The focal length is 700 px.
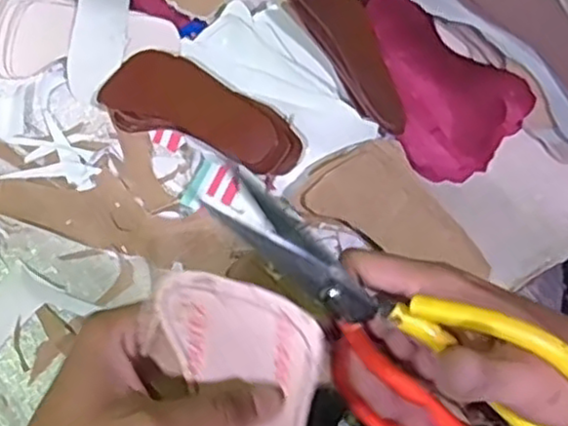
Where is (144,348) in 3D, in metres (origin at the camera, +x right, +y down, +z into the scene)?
(-0.062, 0.060, 0.301)

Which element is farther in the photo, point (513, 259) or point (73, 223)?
point (513, 259)

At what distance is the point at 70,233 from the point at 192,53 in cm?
22.3

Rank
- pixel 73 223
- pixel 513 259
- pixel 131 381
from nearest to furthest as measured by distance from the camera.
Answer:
pixel 131 381, pixel 73 223, pixel 513 259

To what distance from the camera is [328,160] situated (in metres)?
0.686

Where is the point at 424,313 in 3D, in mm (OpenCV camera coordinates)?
(59, 44, 318)

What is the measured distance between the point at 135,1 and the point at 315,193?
0.275 m

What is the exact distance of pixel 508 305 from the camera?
0.340 m

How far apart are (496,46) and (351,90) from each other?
167 mm

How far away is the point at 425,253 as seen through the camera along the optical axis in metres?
0.664

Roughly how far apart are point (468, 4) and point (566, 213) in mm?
233

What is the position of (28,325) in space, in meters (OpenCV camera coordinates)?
(-0.240, 0.106, 0.624)

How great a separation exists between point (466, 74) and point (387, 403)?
0.467 metres

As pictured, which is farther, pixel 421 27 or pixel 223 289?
pixel 421 27

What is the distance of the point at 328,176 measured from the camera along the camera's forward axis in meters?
0.650

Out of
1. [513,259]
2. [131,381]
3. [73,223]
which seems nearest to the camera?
[131,381]

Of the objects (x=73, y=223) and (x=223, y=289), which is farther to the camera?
(x=73, y=223)

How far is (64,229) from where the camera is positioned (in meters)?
0.647

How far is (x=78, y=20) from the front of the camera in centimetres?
68.0

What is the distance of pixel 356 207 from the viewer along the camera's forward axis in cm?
65.6

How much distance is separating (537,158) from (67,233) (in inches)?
18.88

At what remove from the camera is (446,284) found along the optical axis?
341mm

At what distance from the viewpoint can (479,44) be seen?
755mm
